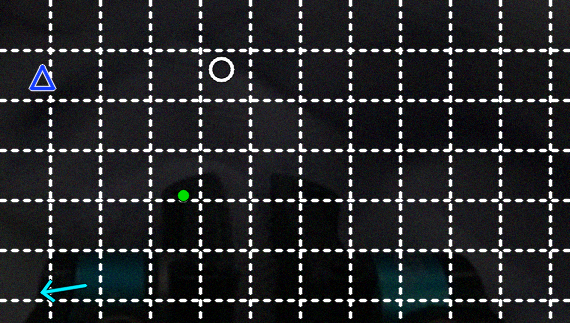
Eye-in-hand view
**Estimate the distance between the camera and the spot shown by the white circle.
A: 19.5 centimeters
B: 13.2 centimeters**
B

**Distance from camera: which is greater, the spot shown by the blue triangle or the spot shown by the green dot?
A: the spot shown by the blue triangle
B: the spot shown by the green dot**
A

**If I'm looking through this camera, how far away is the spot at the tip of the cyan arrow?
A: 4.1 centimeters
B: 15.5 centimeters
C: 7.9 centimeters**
C

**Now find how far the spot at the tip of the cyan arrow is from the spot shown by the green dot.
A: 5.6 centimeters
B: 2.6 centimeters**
B

